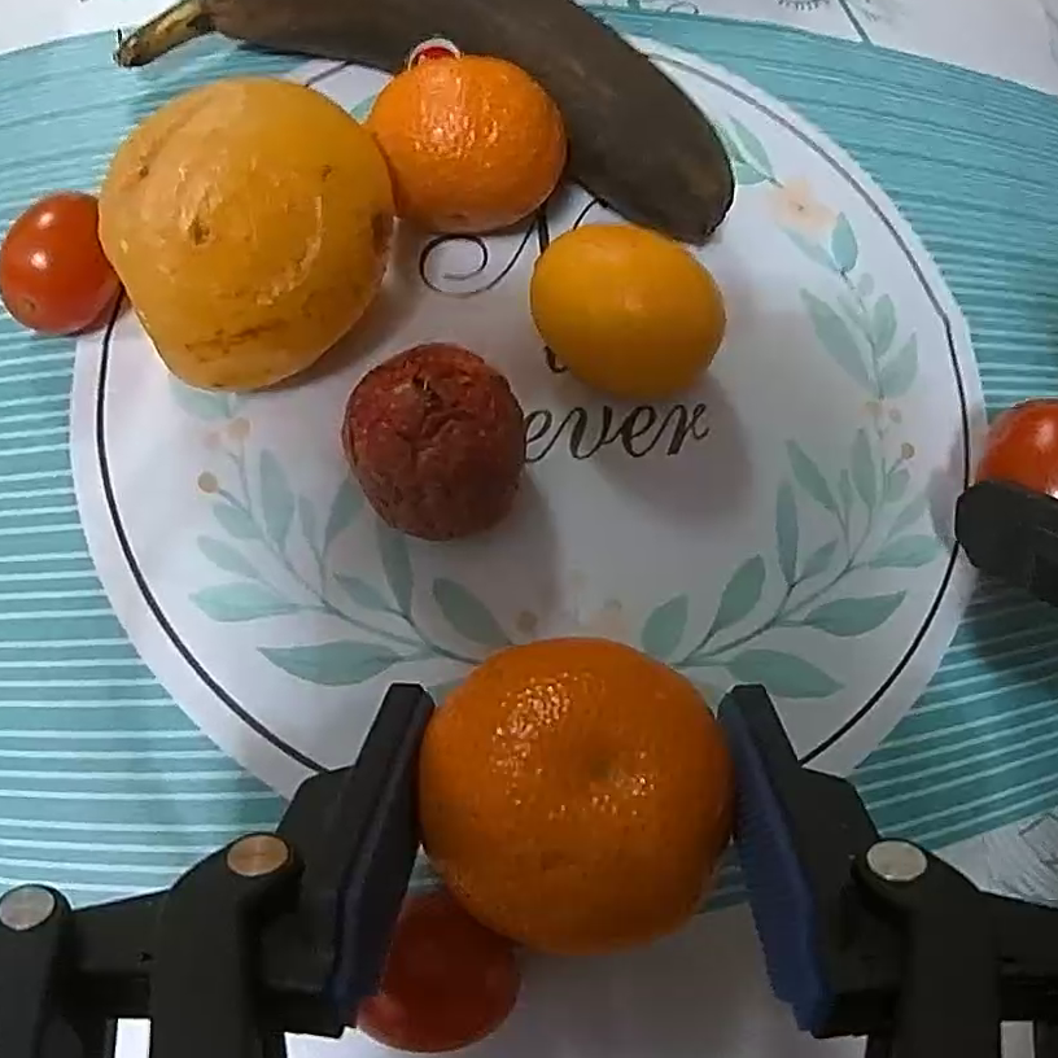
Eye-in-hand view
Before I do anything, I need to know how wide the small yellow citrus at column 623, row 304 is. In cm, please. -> 3.6 cm.
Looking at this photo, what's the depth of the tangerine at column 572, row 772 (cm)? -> 9.4 cm.
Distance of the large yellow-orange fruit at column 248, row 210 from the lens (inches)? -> 4.3 in.
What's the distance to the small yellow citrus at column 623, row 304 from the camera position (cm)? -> 13.5 cm.
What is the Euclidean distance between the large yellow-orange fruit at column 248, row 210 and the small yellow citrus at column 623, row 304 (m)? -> 0.065 m.
